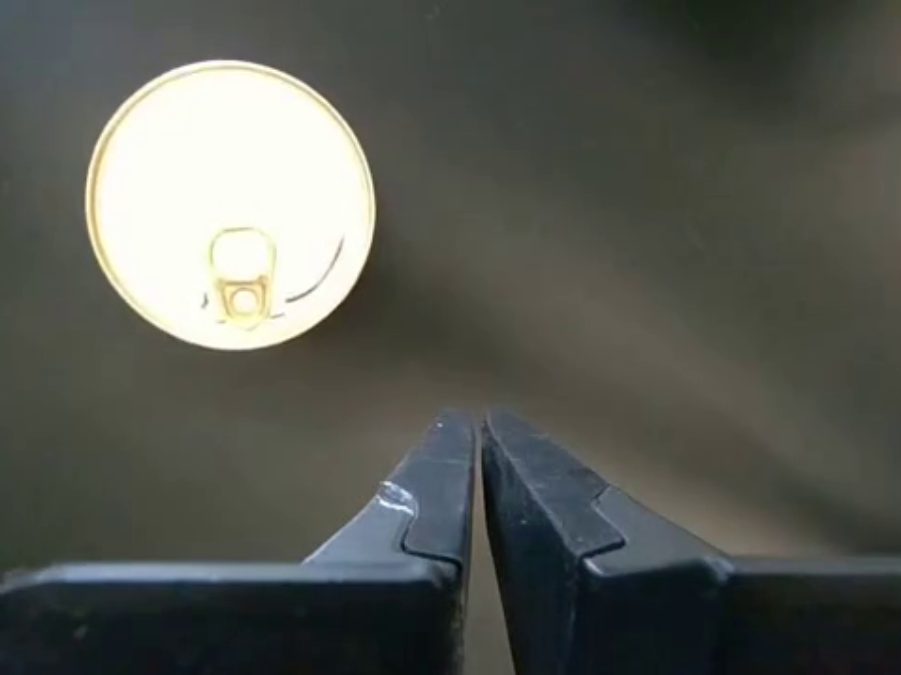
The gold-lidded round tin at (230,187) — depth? ~19.2 cm.
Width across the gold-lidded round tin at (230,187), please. ~8.9 cm.
